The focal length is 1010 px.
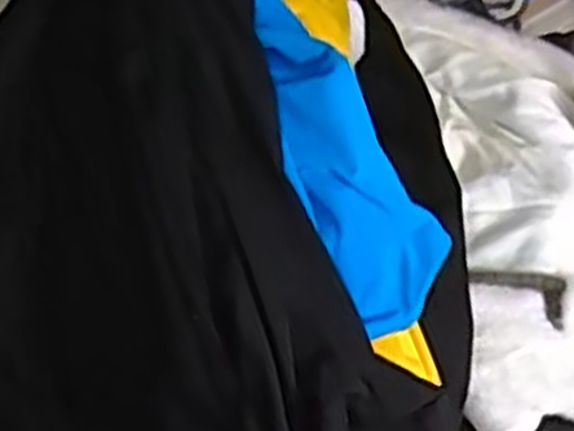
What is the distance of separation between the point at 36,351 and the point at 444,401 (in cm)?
27.0

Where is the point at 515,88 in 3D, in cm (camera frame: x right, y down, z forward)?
(18.6, -10.3, 80.4)

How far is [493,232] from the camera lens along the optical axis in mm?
732

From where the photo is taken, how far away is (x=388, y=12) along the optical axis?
0.834 metres

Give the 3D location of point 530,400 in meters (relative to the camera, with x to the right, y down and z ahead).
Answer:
(0.167, 0.126, 0.692)

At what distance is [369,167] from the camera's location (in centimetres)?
61.5

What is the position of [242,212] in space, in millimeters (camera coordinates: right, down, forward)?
(-25, -2, 587)

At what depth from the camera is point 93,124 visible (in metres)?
0.615

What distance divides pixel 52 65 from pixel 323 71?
18.1 centimetres

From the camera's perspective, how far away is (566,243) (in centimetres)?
73.1

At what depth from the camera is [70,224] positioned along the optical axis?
0.626 meters

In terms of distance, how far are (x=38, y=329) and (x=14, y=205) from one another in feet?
0.279

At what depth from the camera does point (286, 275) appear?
0.584 meters

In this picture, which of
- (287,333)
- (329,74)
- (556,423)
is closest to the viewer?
(287,333)

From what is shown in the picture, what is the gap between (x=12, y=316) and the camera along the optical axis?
673 millimetres

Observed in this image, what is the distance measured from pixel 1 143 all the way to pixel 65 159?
0.086 meters

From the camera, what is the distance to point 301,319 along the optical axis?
0.574 meters

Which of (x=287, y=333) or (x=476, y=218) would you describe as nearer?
(x=287, y=333)

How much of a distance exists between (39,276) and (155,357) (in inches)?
3.52

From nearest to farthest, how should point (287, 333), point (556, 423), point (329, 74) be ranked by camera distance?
1. point (287, 333)
2. point (329, 74)
3. point (556, 423)

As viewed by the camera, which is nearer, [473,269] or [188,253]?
[188,253]

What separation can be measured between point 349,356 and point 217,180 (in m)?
0.126

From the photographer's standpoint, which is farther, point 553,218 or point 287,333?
point 553,218
